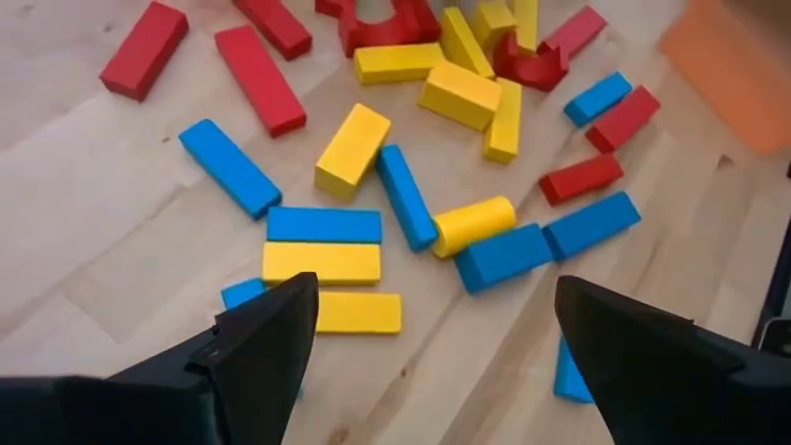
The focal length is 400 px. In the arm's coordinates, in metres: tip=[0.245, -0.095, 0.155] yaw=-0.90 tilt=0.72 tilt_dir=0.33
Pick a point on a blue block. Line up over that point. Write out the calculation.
Blue block: pixel (210, 146)
Where the gripper would land: (345, 333)
Gap right in the picture ≈ -0.096 m
Gap up in the picture ≈ 0.121 m
Picture right, in the arm's axes = (cos(yaw), sin(yaw)) = (cos(-0.90), sin(-0.90)) = (0.622, -0.783)
Picture up, in the arm's axes = (-sin(yaw), cos(yaw)) = (0.783, 0.622)
Move = gap right · picture right + gap up · picture up = -0.096 · (0.622, -0.783) + 0.121 · (0.783, 0.622) = (0.035, 0.150) m
Goal = tip + move = (0.245, -0.095) + (0.035, 0.150) = (0.280, 0.055) m
Distance to move = √(0.035² + 0.150²) = 0.154 m
Lined up before the move (within 0.02 m)? 0.154 ≥ 0.02, so no
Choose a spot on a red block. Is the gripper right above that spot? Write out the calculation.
Red block: pixel (136, 66)
Where the gripper would land: (345, 333)
Gap right in the picture ≈ -0.151 m
Gap up in the picture ≈ 0.178 m
Picture right, in the arm's axes = (cos(yaw), sin(yaw)) = (cos(-0.90), sin(-0.90)) = (0.622, -0.783)
Picture up, in the arm's axes = (-sin(yaw), cos(yaw)) = (0.783, 0.622)
Move = gap right · picture right + gap up · picture up = -0.151 · (0.622, -0.783) + 0.178 · (0.783, 0.622) = (0.045, 0.229) m
Goal = tip + move = (0.245, -0.095) + (0.045, 0.229) = (0.290, 0.134) m
Distance to move = √(0.045² + 0.229²) = 0.233 m
Lined up (within 0.02 m)? 0.233 ≥ 0.02, so no
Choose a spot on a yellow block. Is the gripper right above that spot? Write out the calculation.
Yellow block: pixel (347, 158)
Where the gripper would land: (345, 333)
Gap right in the picture ≈ -0.005 m
Gap up in the picture ≈ 0.116 m
Picture right, in the arm's axes = (cos(yaw), sin(yaw)) = (cos(-0.90), sin(-0.90)) = (0.622, -0.783)
Picture up, in the arm's axes = (-sin(yaw), cos(yaw)) = (0.783, 0.622)
Move = gap right · picture right + gap up · picture up = -0.005 · (0.622, -0.783) + 0.116 · (0.783, 0.622) = (0.088, 0.076) m
Goal = tip + move = (0.245, -0.095) + (0.088, 0.076) = (0.333, -0.019) m
Distance to move = √(0.088² + 0.076²) = 0.116 m
Lined up (within 0.02 m)? 0.116 ≥ 0.02, so no
